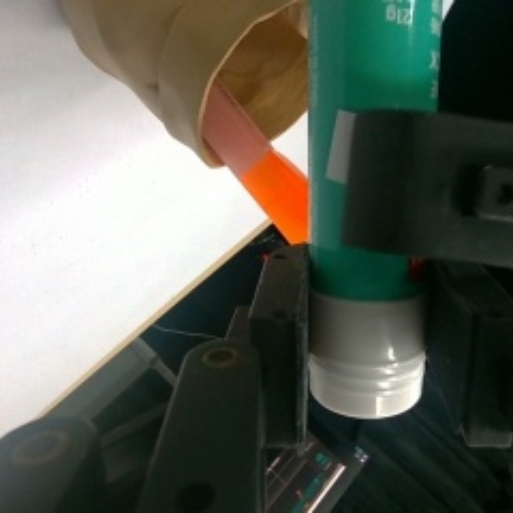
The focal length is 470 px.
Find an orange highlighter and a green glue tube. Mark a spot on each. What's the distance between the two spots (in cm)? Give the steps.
Orange highlighter: at (266, 174), depth ≈ 15.2 cm
Green glue tube: at (372, 37), depth ≈ 7.5 cm
Gap across the image ≈ 2.8 cm
Depth gap = 15.2 - 7.5 = 7.7 cm
Straight-line distance = √(gap across the image² + depth gap²) = √(2.8² + 7.7²) = 8.2 cm
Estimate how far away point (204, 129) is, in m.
0.149
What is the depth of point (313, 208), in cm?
9.5
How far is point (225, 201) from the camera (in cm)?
41.3
